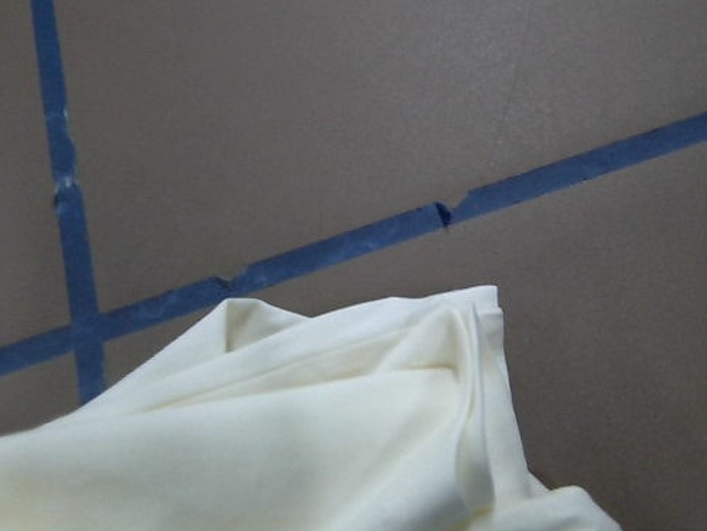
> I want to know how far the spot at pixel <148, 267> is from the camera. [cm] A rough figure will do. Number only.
23
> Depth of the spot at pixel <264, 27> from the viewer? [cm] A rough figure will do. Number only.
26
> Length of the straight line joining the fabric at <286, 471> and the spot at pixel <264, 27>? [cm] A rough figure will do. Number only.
17
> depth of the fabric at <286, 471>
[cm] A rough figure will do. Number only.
18
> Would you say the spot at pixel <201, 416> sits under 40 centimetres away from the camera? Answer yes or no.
Yes.
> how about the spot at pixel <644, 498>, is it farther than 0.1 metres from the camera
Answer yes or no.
Yes.
